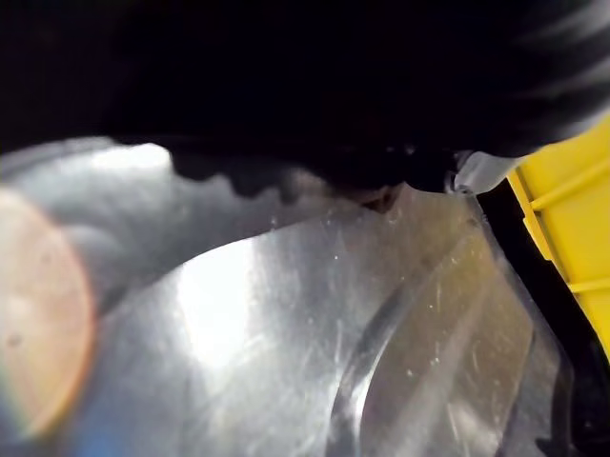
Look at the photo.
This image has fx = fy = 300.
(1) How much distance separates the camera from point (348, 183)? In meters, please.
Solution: Maybe 0.115 metres.
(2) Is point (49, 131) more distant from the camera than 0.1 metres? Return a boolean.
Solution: False
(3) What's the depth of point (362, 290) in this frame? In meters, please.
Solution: It's roughly 0.112 metres from the lens.
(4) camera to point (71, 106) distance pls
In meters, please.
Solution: 0.067 metres, roughly.
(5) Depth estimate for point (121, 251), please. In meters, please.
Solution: Roughly 0.074 metres.
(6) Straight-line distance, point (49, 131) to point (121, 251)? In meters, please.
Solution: Approximately 0.031 metres.
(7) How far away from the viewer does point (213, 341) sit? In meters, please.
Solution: Maybe 0.081 metres.
